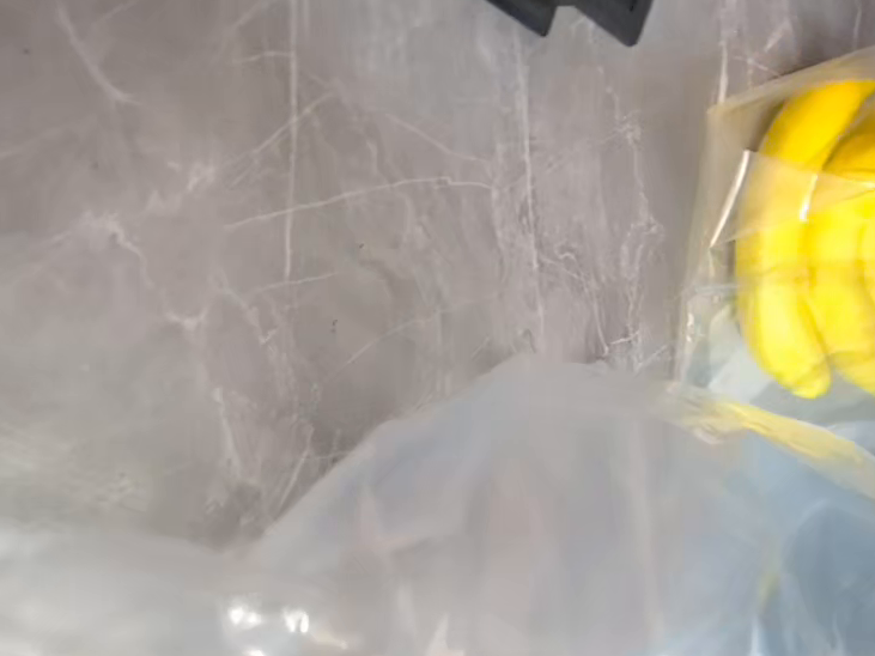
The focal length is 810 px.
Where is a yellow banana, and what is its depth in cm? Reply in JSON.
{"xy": [816, 113], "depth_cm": 35.4}
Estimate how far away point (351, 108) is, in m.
0.230
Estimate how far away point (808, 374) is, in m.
0.407
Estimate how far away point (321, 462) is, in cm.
26.0
